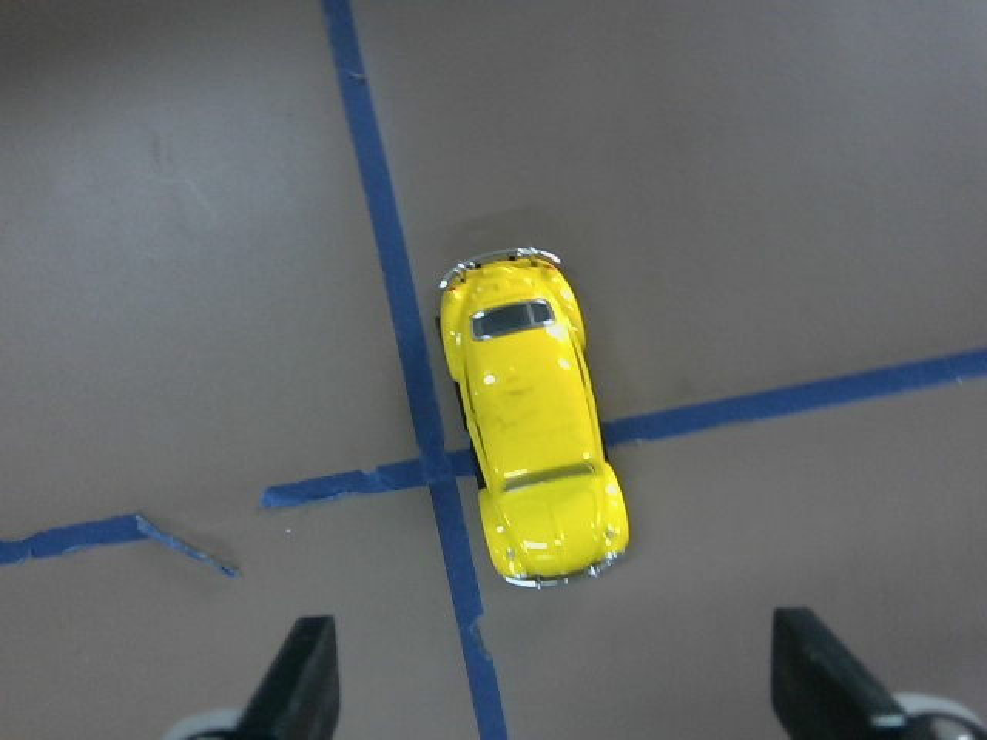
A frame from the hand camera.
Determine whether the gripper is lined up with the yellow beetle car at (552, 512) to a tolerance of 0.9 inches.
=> Yes.
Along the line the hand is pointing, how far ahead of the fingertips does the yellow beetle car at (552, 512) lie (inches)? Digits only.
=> 2.6
